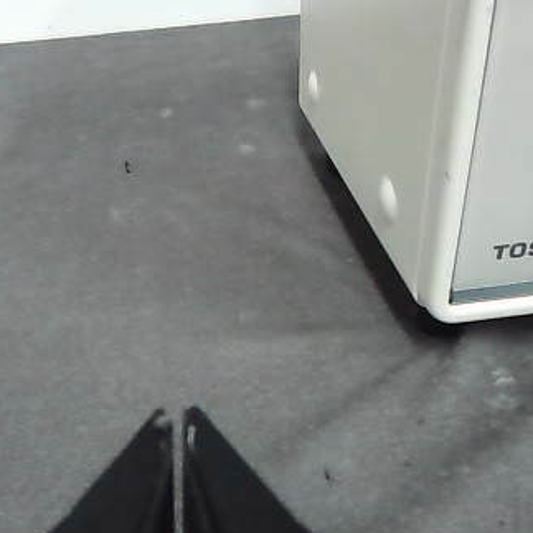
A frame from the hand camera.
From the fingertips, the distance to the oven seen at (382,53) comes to 20.0 cm.
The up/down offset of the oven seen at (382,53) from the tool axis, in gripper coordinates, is 4.2 cm up.
